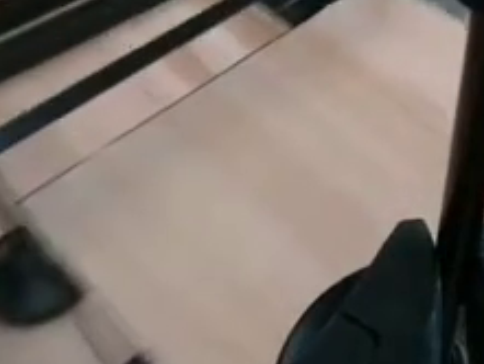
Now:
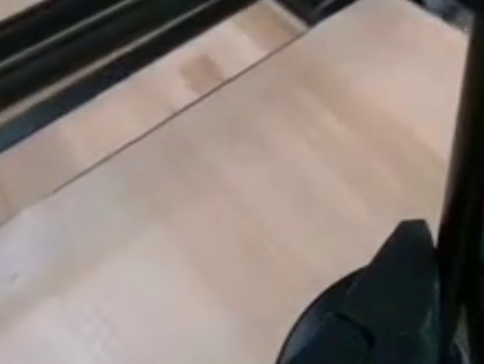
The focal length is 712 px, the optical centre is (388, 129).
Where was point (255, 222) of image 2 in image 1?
[301, 163]
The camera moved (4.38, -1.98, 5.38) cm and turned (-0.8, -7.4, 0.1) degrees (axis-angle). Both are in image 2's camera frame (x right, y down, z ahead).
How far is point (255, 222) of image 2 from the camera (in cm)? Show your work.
Match in image 1: (301, 163)
Lens distortion: small
Without the rotation = (301, 163) rotated by (0.8, 7.4, -0.1) degrees = (393, 153)
Shift in x = 393 - 255 = 138 px
Pixels from centre = 393 - 388 = 5 px
Depth = (focal length * move right - pixels from centre * move ahead) / shift = (712 * 4.38 - 5 * 5.38) / 138 = (3118.56 - 26.9) / 138 = 3091.66 / 138 = 22.4 cm
